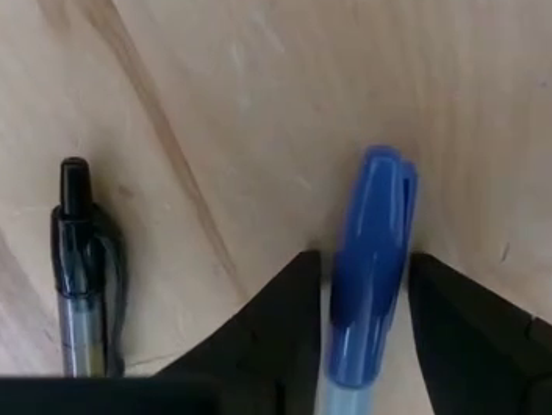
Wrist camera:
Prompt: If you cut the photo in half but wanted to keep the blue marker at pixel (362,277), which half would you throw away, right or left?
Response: Left.

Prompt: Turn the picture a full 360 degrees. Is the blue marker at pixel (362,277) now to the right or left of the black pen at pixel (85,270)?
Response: Right.

